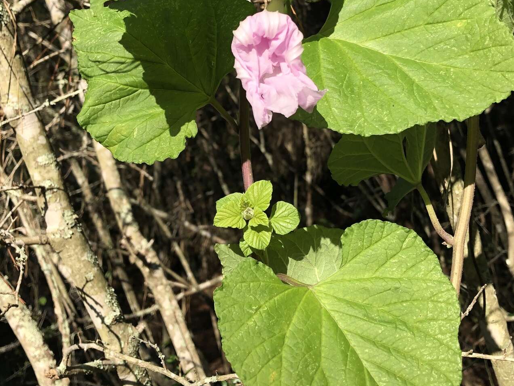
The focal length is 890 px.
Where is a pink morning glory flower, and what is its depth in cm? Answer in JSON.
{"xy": [273, 66], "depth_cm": 43.1}
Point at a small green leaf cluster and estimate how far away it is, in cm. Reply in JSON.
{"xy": [255, 216], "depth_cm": 47.1}
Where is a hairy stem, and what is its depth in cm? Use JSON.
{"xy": [465, 203], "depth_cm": 52.3}
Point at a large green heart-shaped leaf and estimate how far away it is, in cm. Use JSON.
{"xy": [351, 342], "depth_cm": 44.1}
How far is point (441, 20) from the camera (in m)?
0.452
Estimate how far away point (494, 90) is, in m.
0.426
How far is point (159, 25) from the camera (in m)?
0.495
